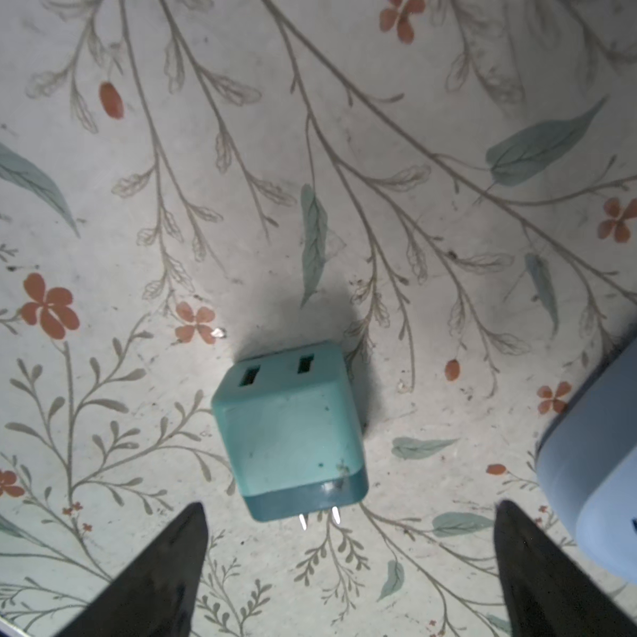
(1) Is the light blue round socket block near (283, 407) less than 0.02 m from the gripper's fingertips? Return a boolean.
Solution: false
